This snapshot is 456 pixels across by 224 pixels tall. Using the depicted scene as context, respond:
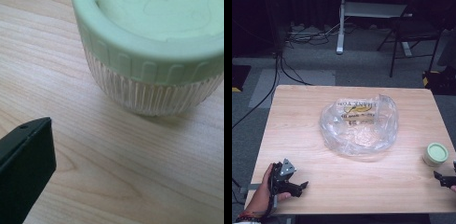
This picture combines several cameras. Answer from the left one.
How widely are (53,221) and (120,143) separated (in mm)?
55

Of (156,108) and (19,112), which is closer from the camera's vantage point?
(156,108)

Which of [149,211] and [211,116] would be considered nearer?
[149,211]

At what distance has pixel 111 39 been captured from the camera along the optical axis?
0.260ft

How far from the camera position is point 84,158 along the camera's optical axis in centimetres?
13.6

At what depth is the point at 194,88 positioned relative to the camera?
0.09 metres

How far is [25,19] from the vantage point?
184 millimetres

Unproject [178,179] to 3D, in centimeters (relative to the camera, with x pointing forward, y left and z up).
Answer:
(12.8, -3.9, -3.9)

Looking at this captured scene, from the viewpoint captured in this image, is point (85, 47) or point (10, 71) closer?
point (85, 47)

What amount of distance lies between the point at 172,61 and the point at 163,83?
13 millimetres

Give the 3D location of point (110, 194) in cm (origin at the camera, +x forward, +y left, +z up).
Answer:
(12.7, 0.1, -4.6)

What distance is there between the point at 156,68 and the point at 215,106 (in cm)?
8.6

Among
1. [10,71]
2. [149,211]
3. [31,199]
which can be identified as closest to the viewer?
[31,199]

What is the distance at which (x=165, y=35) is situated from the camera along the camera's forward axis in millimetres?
90

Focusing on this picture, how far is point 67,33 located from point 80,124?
0.08 meters

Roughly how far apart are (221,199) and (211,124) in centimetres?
4.5

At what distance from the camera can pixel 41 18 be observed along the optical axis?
0.18 metres

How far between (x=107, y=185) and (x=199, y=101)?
2.69 inches

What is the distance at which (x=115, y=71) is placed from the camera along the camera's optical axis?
0.09m

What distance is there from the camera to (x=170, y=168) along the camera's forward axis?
0.13m

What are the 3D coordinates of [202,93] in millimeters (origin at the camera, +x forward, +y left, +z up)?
(101, -42, 8)

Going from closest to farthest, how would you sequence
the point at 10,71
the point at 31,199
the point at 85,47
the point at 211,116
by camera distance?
the point at 31,199, the point at 85,47, the point at 211,116, the point at 10,71

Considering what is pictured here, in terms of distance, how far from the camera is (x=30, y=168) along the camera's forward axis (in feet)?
0.25
